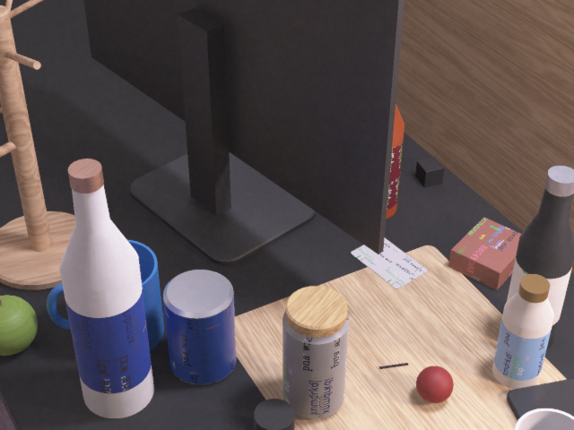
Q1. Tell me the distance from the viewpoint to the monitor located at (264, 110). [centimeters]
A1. Roughly 117.2 cm

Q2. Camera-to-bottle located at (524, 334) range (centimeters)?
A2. Roughly 104.7 cm

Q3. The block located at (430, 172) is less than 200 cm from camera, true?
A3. Yep

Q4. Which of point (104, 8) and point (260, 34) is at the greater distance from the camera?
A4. Point (104, 8)

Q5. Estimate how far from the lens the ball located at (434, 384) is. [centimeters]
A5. Roughly 105.8 cm

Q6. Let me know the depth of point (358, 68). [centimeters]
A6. Roughly 101.1 cm

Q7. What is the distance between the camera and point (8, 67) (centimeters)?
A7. Roughly 108.7 cm

